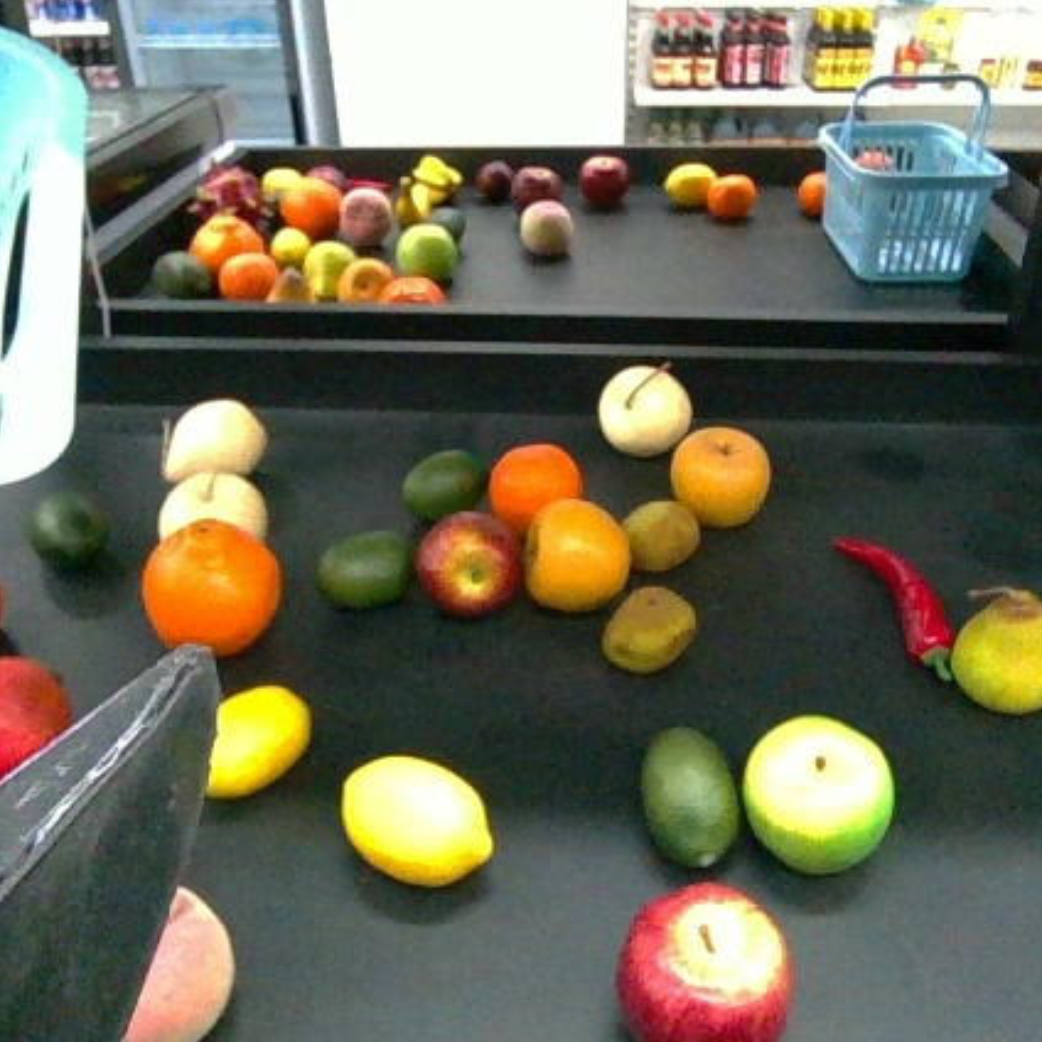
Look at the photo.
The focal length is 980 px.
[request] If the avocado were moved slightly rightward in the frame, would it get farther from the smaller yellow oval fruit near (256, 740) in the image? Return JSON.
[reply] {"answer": "yes"}
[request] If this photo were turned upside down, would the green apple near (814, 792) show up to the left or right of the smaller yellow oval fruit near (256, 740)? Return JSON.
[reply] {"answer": "left"}
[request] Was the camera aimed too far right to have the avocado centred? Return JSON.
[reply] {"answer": "no"}
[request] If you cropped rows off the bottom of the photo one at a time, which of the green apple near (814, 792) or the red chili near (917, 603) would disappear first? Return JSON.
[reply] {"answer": "the green apple"}
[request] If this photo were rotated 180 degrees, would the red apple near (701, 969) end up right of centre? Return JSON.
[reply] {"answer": "no"}
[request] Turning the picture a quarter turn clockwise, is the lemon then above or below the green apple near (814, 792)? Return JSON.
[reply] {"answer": "above"}
